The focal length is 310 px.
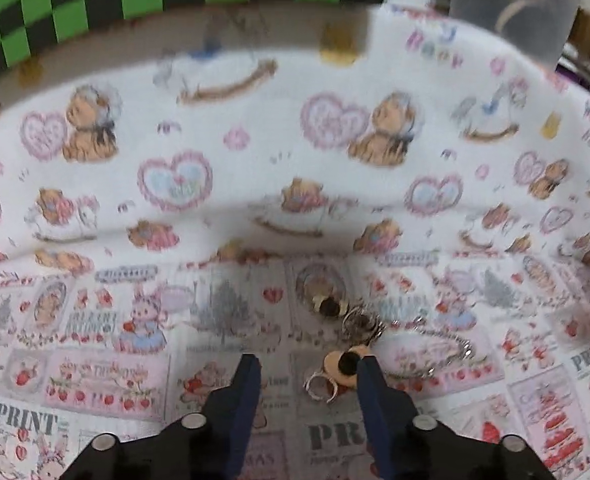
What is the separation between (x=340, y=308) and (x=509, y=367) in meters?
0.10

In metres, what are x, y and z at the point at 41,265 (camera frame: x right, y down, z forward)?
(-0.175, 0.010, 0.160)

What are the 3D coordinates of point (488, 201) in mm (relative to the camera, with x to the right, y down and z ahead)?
(119, -28, 165)

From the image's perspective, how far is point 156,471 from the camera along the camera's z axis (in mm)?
51

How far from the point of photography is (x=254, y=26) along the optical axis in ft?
0.31

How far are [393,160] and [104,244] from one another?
6.48 inches

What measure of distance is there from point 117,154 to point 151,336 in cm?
9.0

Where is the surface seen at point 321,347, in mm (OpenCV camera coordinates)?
(13, 51, 142)

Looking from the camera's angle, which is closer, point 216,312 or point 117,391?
point 117,391

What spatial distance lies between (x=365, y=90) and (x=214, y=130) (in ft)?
0.21

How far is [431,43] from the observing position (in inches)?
3.99

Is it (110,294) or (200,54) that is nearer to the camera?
(200,54)

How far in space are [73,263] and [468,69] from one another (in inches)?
9.74

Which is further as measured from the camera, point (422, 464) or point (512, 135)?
point (512, 135)

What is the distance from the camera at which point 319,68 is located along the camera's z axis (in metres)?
0.11

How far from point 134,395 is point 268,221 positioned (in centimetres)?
10.9

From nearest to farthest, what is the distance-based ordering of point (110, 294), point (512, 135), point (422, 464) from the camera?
point (422, 464)
point (512, 135)
point (110, 294)

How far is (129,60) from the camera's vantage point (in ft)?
0.30

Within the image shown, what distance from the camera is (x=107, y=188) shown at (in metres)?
0.13

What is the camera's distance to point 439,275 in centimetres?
17.8

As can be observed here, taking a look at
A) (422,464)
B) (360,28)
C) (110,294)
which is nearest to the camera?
(422,464)

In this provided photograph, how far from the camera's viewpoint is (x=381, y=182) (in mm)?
148

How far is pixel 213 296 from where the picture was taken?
0.525 ft
